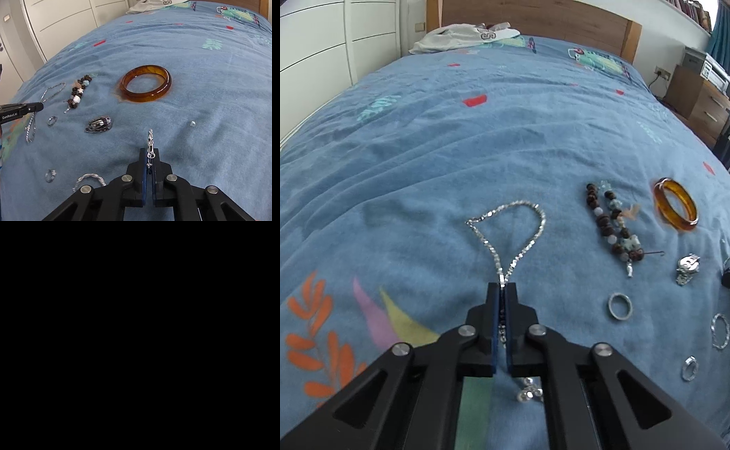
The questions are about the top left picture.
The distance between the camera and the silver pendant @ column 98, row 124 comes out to 159mm.
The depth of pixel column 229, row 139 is 105mm.
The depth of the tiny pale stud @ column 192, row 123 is 127mm.
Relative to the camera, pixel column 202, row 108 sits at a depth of 138mm.
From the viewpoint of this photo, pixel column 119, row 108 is 173mm away.
